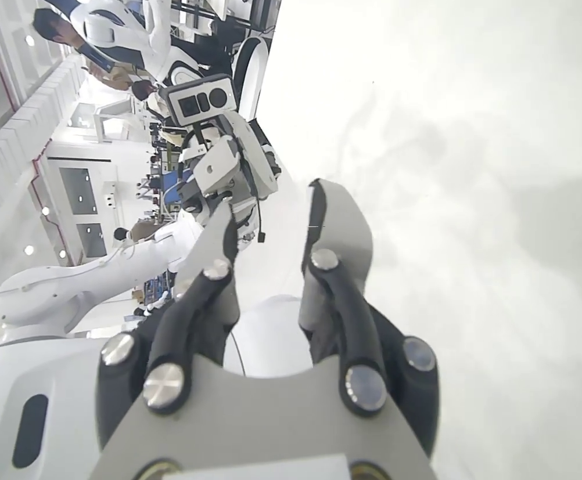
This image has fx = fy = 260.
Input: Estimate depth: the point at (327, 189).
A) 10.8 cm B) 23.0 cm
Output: A)
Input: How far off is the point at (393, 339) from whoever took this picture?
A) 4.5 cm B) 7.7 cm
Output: B)
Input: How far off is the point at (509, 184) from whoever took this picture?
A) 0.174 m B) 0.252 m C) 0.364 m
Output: A)
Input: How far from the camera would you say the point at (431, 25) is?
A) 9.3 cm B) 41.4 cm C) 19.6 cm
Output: C)
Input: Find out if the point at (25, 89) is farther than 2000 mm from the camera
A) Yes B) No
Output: A)
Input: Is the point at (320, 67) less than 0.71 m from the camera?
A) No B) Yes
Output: B)
